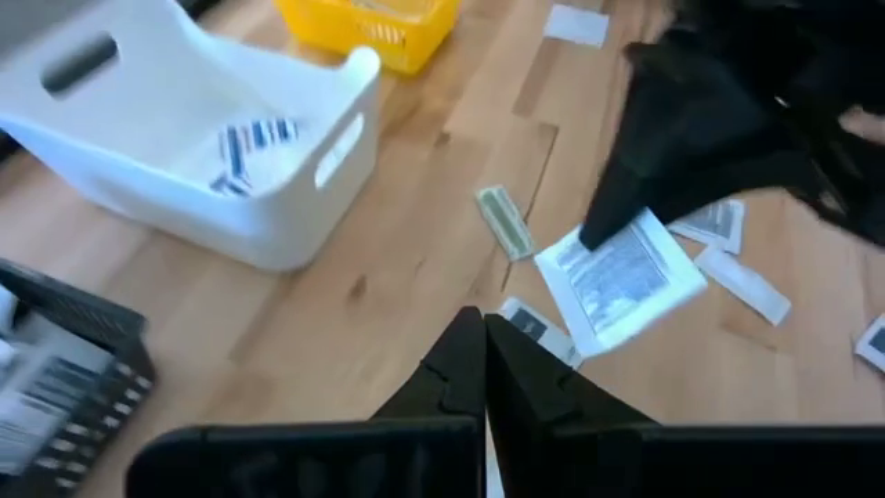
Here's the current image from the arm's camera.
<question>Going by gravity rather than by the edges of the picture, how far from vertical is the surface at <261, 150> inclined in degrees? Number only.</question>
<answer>88</answer>
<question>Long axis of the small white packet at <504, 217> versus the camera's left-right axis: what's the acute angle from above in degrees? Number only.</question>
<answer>67</answer>
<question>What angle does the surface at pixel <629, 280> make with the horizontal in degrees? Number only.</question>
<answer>42</answer>
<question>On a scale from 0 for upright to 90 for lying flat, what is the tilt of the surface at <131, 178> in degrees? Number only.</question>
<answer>5</answer>
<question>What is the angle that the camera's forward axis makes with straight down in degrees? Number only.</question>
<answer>34</answer>
